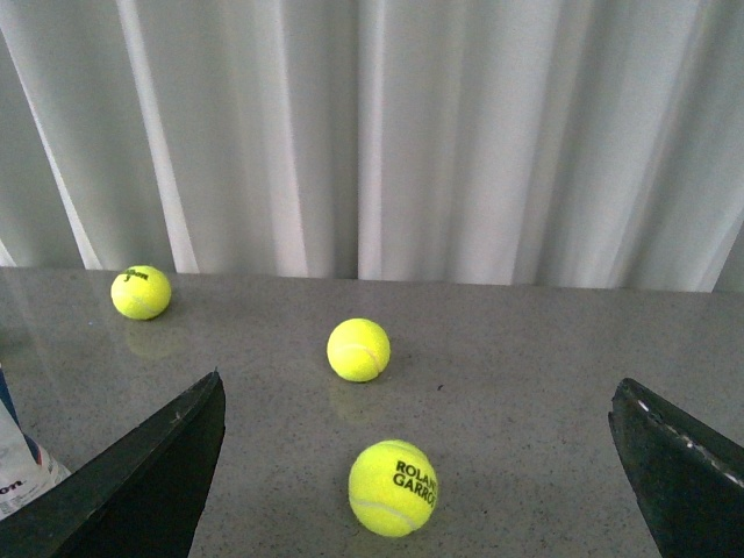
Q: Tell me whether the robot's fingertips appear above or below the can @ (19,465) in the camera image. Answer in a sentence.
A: In the camera image, the robot's fingertips are above the can @ (19,465).
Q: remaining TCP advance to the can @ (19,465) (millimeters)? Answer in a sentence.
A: To be level with the can @ (19,465), the gripper must still advance 121 mm.
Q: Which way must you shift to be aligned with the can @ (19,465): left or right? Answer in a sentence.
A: In the photo, the can @ (19,465) is found to the left of the gripper.
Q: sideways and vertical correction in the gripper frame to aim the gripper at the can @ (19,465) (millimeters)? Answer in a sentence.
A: The alignment correction needed for the can @ (19,465) in the gripper's own frame is 237 mm to the left and 180 mm down.
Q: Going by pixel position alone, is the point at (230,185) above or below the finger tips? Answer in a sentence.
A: The point at (230,185) appears above the finger tips in the image.
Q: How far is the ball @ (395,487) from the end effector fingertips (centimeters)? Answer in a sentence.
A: The ball @ (395,487) lies roughly 25.9 cm from the fingertips.
